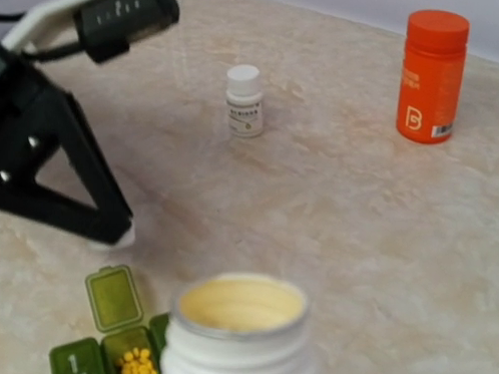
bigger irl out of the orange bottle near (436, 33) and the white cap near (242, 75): the orange bottle
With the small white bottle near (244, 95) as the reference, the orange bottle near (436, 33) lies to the right in the picture.
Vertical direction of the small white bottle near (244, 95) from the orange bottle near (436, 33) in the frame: down
